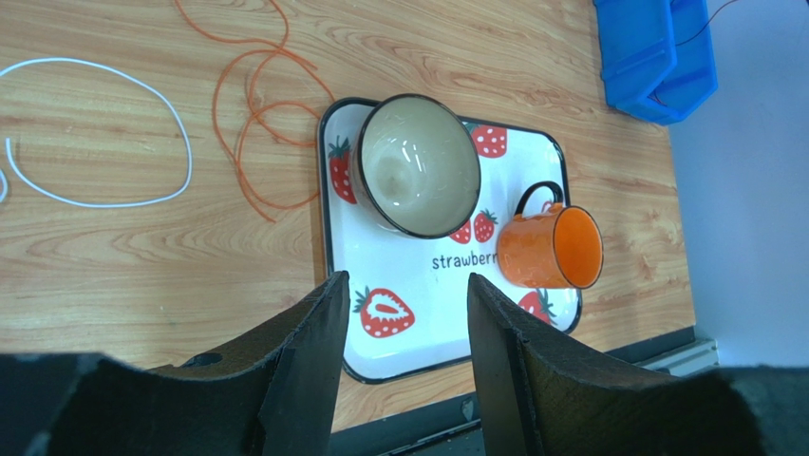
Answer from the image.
Prompt: If air were blown at the orange mug from the outside inward toward the photo's middle, which way would the orange mug be pushed, left or right?
Response: left

Prompt: To push the orange mug toward the gripper, which side of it should your hand go on, right or left, as seen from the camera?
Response: right

